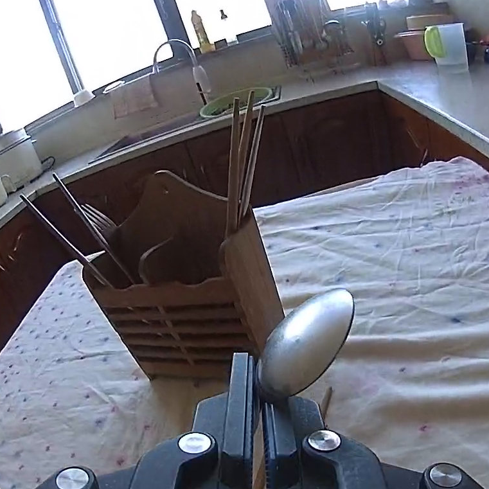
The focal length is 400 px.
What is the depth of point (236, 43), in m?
1.640
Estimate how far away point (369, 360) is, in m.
0.321
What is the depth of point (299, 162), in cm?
137.7
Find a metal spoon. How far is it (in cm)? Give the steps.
Location: (305, 344)
Edge pixels: (261, 394), (349, 292)
Apparent size = √((349 - 261)² + (394 - 292)²) = 135 px
Physical size ≈ 3.6 cm
Distance = focal length × physical size / apparent size = 400 × 3.6 / 135 = 10.7 cm
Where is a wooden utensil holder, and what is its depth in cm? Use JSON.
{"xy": [180, 329], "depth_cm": 32.6}
